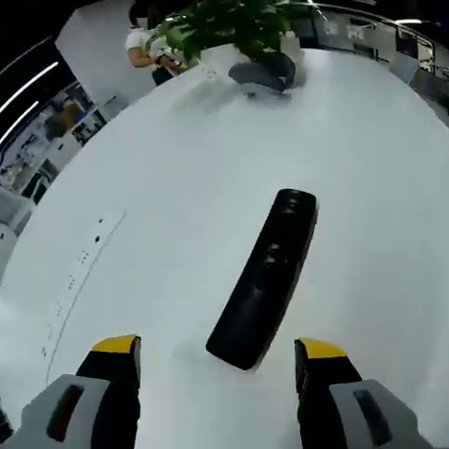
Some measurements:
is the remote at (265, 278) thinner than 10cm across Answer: Yes
